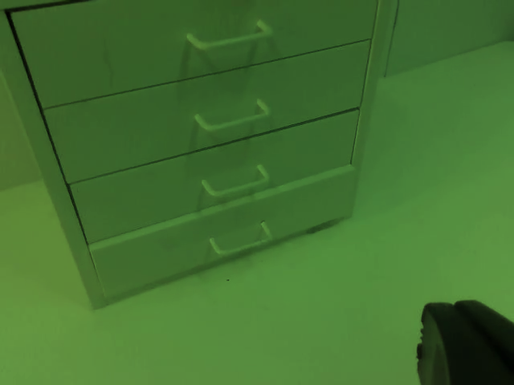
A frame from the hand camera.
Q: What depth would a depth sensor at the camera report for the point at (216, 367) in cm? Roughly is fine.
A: 49 cm.
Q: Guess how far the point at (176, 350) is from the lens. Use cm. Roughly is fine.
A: 51 cm.
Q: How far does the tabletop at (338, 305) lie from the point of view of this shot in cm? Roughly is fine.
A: 55 cm.
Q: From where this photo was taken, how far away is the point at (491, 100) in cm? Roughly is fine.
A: 91 cm.
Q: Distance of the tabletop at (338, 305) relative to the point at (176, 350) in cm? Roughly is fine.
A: 18 cm.
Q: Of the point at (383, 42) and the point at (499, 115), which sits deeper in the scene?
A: The point at (499, 115).
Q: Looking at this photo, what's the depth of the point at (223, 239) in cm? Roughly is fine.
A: 56 cm.
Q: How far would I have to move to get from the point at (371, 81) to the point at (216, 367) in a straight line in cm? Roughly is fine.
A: 34 cm.
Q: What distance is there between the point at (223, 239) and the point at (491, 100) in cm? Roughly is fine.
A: 62 cm.
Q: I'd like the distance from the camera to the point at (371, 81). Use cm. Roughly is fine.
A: 53 cm.
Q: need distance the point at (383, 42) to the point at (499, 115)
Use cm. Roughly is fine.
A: 47 cm.
